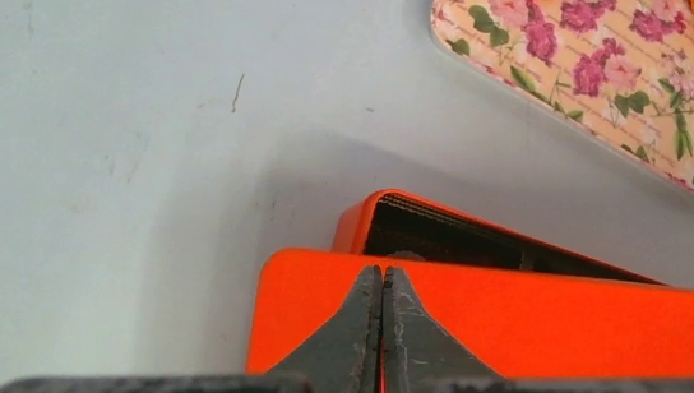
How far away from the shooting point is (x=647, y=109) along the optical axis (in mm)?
424

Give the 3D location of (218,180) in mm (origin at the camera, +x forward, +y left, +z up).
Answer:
(323, 73, 9)

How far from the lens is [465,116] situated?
37.9cm

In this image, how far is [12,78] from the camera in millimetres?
304

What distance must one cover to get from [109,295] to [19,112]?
0.107 meters

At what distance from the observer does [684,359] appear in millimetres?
237

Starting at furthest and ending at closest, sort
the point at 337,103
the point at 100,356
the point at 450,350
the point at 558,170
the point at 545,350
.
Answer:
the point at 558,170, the point at 337,103, the point at 100,356, the point at 545,350, the point at 450,350

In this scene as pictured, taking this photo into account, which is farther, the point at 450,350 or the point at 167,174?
the point at 167,174

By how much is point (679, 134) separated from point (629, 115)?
5.3 centimetres

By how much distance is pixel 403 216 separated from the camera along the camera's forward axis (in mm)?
307

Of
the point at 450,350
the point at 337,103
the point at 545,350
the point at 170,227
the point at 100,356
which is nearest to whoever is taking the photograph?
the point at 450,350

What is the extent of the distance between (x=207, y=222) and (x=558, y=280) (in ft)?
0.627

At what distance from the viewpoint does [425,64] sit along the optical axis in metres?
0.378

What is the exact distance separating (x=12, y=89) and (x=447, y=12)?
0.272 m

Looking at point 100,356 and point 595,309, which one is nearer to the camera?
point 595,309

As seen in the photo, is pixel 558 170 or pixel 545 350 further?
pixel 558 170

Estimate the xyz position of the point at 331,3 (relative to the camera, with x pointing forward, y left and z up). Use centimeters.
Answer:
(36.7, 1.0, 12.7)

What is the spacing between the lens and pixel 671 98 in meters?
0.434

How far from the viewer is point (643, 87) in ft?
1.400

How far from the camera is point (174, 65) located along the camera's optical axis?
32.9cm

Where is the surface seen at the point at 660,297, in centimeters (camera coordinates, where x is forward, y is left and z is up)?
(23.9, -14.4, -4.7)

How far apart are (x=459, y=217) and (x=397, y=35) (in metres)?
0.148

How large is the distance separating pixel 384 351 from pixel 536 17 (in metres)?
0.382
